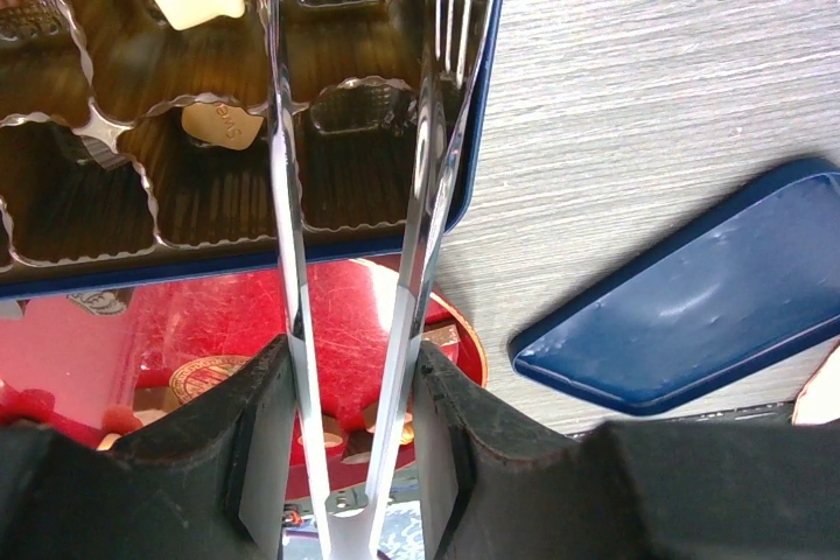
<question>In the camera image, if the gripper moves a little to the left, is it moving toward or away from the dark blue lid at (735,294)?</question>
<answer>Away from</answer>
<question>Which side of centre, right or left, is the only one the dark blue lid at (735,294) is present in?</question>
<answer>Right</answer>
